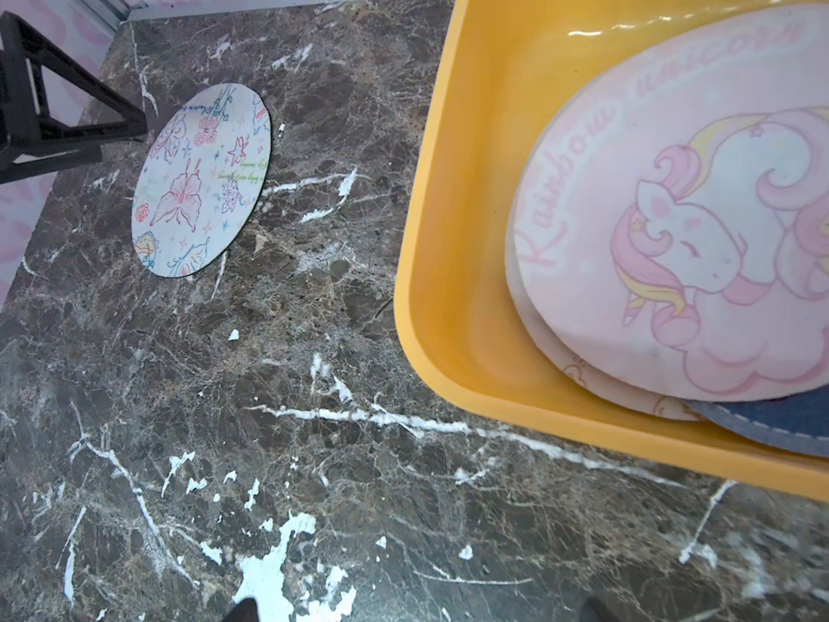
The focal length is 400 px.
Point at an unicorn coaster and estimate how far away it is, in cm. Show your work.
Location: (198, 189)
Edges: (161, 275), (240, 84)
Size in pixels = sqrt((240 - 161)**2 + (275 - 84)**2) = 207 px
Physical size ~ 18.2 cm
Depth = focal length * physical size / size in pixels = 400 * 18.2 / 207 = 35.2 cm
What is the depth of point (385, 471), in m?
0.247
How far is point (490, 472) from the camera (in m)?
0.224
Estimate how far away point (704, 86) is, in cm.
19.5
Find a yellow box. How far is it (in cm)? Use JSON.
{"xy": [523, 50], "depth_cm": 24.5}
